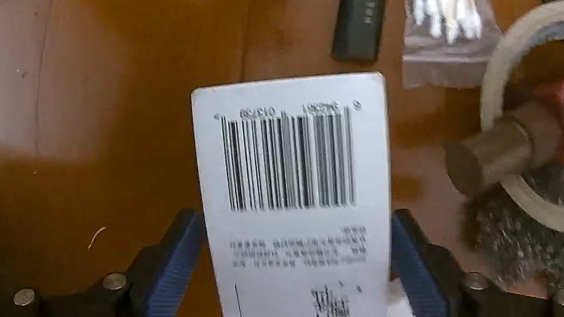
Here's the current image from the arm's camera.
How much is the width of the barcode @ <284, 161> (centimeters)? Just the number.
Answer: 4.0
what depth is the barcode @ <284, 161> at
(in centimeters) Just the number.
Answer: 9.9
